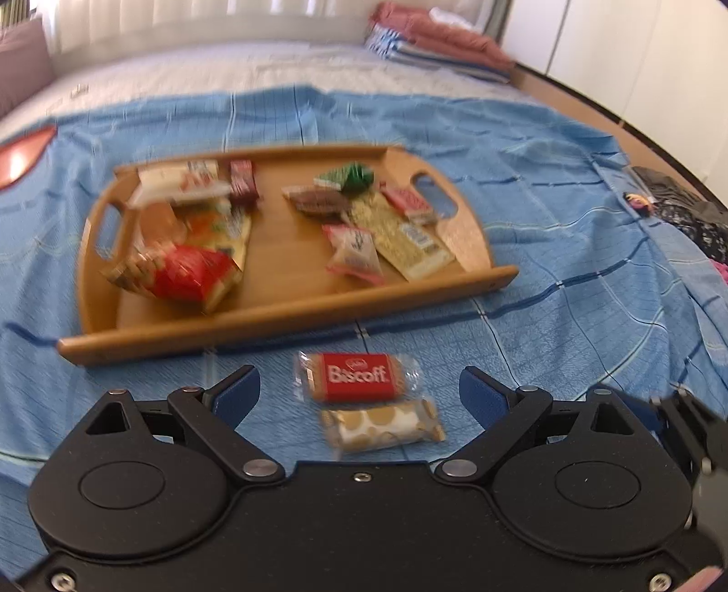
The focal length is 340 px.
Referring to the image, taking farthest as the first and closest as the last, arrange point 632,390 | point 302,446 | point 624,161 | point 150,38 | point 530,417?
1. point 150,38
2. point 624,161
3. point 632,390
4. point 302,446
5. point 530,417

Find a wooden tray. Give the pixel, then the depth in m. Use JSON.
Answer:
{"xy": [292, 313], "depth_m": 0.217}

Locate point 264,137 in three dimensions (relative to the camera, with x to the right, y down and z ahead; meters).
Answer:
(-0.137, -0.207, 0.427)

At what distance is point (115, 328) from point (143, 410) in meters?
0.164

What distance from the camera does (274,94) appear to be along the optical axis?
0.501m

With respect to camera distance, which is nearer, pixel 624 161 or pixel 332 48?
pixel 624 161

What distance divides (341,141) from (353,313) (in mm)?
299

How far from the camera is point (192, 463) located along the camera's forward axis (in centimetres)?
5.6

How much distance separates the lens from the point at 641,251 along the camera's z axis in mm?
387

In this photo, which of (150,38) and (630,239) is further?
(150,38)

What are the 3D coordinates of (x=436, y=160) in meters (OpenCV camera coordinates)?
(0.108, -0.184, 0.465)

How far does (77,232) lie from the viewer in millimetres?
236

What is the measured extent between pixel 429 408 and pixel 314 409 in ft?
0.236

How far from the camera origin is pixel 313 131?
0.443 m

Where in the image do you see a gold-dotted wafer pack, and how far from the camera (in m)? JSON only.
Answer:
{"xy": [383, 425], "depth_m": 0.185}

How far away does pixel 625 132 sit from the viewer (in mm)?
779

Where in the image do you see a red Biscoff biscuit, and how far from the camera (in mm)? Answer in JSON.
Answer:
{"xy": [357, 377], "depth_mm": 208}

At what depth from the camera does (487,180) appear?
0.461m

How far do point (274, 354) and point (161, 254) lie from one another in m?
0.101

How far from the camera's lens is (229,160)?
0.354 metres
